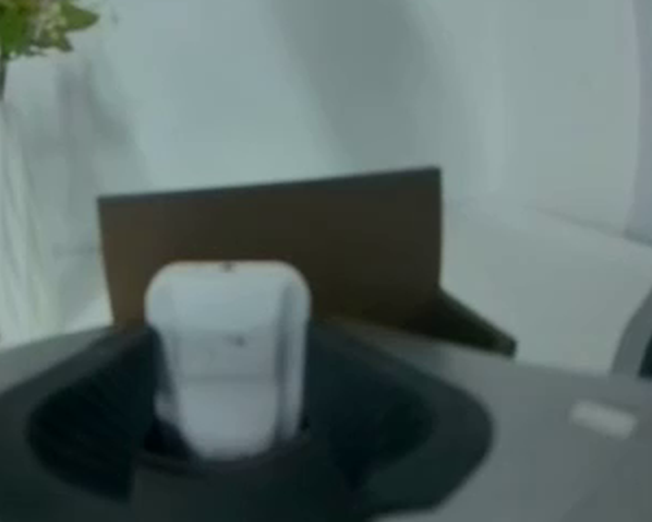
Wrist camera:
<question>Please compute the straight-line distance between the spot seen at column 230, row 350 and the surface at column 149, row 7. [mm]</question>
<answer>I'd say 439 mm.</answer>
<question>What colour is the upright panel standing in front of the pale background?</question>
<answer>Brown</answer>
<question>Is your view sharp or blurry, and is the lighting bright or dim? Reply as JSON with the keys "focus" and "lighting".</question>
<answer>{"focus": "blurry", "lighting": "dim"}</answer>
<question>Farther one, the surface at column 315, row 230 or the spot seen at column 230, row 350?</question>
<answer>The surface at column 315, row 230.</answer>
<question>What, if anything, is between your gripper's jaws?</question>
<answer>A white object with rounded corners</answer>
